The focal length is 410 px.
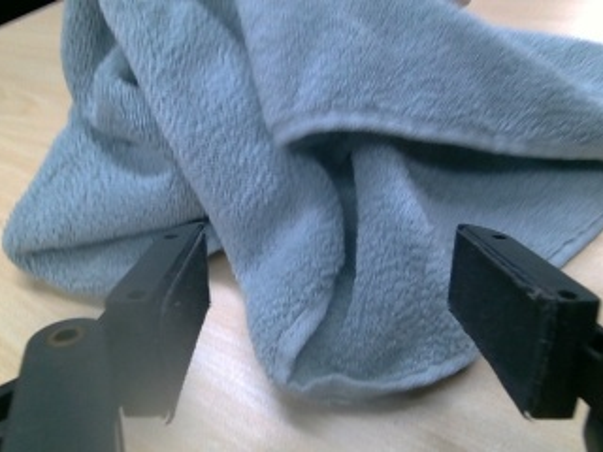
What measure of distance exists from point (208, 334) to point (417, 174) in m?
0.119

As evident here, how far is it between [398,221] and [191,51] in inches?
4.25

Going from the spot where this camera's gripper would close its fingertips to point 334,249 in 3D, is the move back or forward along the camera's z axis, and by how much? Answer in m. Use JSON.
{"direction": "forward", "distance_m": 0.049}

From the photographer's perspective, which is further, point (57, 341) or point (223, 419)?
point (223, 419)

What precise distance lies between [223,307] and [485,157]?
5.75 inches

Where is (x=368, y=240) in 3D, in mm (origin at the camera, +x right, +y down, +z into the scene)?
(25, 5, 156)

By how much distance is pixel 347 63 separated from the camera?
0.156m

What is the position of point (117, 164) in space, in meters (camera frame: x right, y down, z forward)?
(-0.089, -0.030, 0.197)

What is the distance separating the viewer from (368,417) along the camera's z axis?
14.1 centimetres

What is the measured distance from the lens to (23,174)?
0.273 meters

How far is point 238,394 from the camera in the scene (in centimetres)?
15.5

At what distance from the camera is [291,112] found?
0.155 meters

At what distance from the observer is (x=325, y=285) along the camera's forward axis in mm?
155

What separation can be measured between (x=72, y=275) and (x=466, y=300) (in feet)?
0.591

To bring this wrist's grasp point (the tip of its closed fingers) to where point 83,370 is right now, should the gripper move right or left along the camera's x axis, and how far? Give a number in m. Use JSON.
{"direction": "left", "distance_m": 0.037}

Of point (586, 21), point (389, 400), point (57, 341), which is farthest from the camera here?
point (586, 21)

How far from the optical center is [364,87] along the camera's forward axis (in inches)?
6.16

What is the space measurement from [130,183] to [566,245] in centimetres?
19.5

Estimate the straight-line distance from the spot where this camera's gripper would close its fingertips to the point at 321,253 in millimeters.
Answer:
47

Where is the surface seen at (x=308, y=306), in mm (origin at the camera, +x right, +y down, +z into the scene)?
(2, 29, 151)

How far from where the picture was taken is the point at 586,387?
0.065m

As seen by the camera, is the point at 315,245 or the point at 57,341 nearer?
the point at 57,341

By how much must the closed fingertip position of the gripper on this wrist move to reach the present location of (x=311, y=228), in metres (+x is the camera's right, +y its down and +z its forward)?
(-0.002, -0.005, 0.051)

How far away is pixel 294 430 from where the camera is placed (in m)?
0.141

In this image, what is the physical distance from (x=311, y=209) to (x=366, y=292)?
0.040m

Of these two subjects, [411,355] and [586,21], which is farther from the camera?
[586,21]

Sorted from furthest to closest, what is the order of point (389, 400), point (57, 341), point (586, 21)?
point (586, 21) > point (389, 400) > point (57, 341)
